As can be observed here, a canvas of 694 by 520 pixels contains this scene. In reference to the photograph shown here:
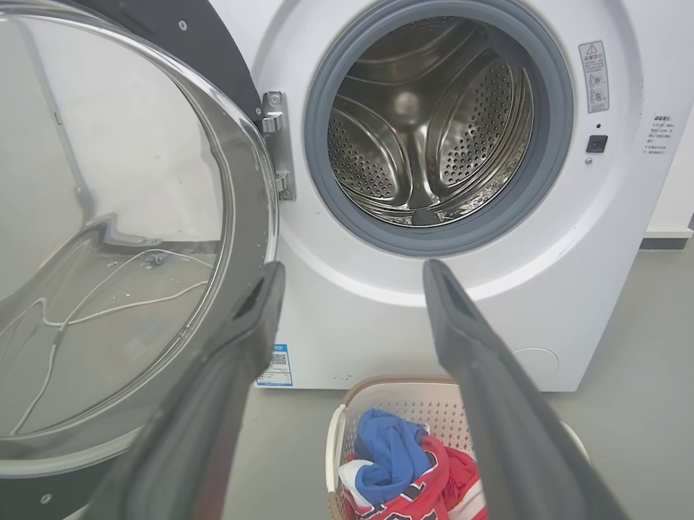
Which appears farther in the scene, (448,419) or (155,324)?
(448,419)

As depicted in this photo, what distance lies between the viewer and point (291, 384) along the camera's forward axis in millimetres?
681

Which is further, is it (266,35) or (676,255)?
(676,255)

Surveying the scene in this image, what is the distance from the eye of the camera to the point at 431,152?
2.719ft

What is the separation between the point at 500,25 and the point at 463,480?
0.588 m

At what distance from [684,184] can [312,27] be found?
1.259 metres

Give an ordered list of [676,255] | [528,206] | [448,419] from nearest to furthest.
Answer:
[528,206] < [448,419] < [676,255]

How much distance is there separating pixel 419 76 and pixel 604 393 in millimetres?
758

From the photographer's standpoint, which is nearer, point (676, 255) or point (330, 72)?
point (330, 72)

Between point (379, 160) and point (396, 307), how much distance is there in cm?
41.8

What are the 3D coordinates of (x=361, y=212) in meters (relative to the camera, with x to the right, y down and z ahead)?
(0.021, -0.071, 0.528)

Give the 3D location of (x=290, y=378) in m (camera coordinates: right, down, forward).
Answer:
(-0.105, 0.222, 0.672)

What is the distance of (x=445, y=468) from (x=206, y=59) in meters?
0.541

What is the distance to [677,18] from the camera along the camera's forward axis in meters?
0.346

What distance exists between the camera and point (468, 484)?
1.593 ft

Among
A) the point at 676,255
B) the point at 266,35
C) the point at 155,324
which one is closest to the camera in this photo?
the point at 155,324

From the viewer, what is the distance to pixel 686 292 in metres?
0.930

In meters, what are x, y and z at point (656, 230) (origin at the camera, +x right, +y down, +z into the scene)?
(1.017, -0.095, 1.094)

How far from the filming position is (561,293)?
53.7cm

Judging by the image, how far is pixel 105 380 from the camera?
304mm

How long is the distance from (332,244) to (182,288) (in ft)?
0.782

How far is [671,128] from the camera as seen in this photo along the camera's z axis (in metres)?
0.402

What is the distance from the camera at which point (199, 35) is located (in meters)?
0.306
